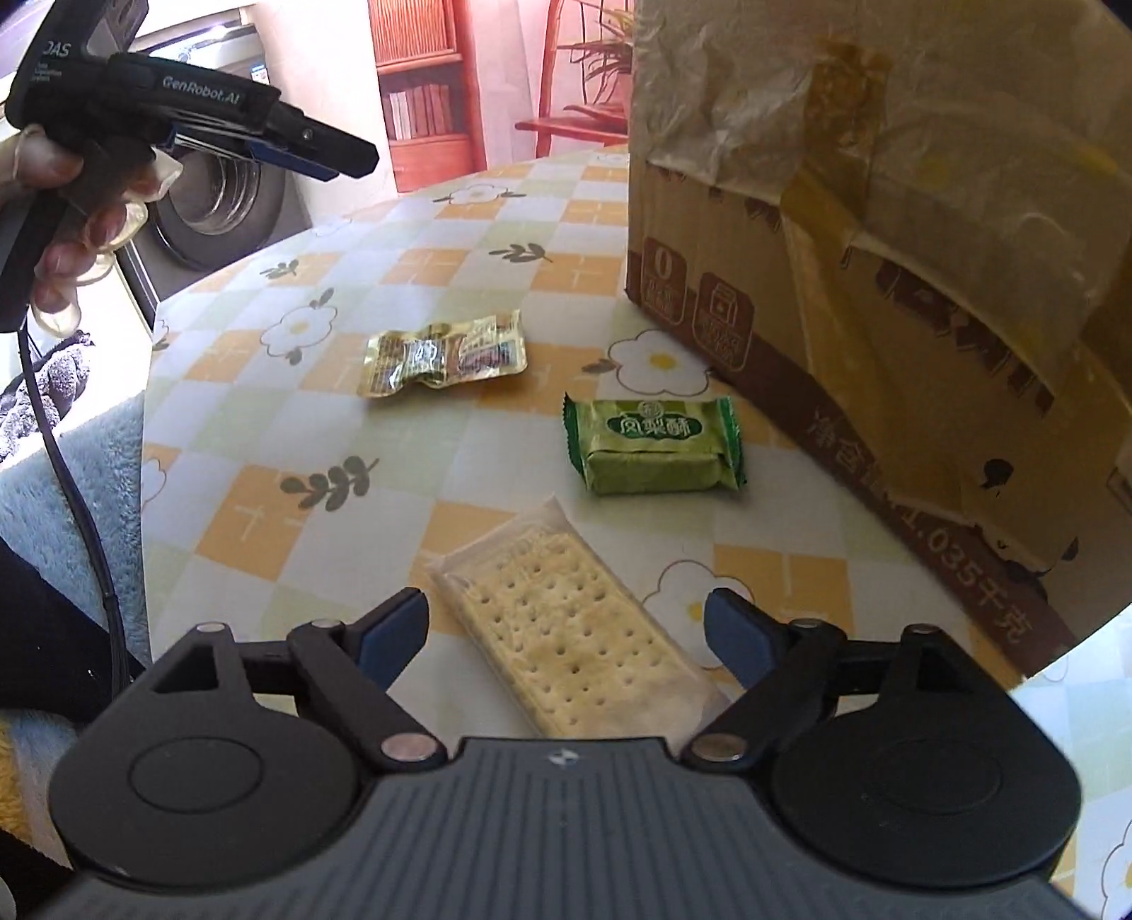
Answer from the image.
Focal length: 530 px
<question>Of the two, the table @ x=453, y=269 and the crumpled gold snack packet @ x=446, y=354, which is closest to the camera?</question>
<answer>the crumpled gold snack packet</answer>
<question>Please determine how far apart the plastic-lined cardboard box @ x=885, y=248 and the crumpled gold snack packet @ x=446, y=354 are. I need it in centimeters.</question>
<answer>approx. 21.2 cm</answer>
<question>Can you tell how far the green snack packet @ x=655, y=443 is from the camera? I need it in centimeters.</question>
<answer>approx. 20.5 cm</answer>
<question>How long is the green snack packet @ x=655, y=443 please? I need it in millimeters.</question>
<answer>approx. 73 mm</answer>
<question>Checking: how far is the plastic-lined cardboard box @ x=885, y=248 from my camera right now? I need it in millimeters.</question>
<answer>approx. 137 mm</answer>
